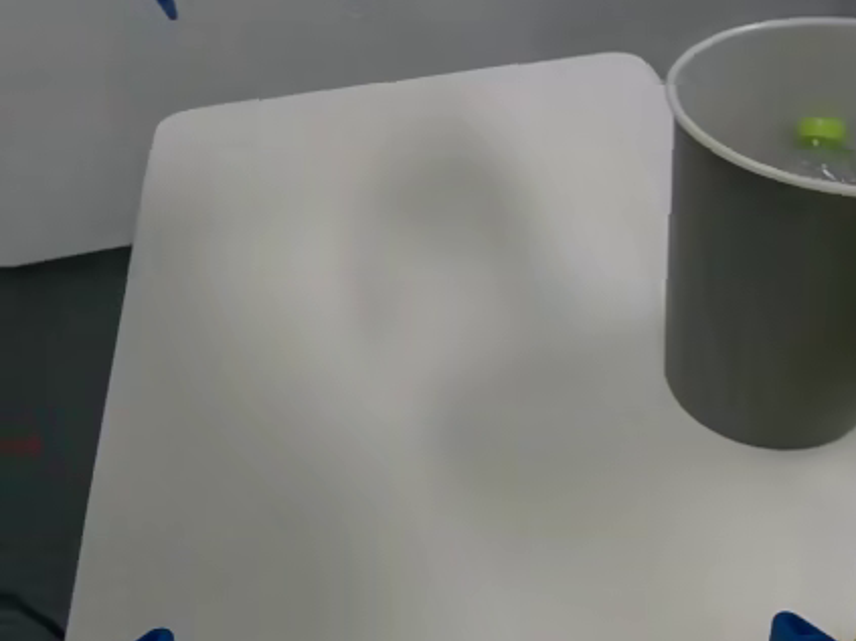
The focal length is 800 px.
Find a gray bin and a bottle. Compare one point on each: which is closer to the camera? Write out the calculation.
Gray bin: pixel (778, 286), depth ≈ 45.5 cm
Bottle: pixel (818, 136), depth ≈ 54.1 cm
Compare the depths: 45.5 < 54.1
Closer: gray bin
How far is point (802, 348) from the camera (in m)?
0.486
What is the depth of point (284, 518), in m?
0.550
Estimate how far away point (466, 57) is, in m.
1.832
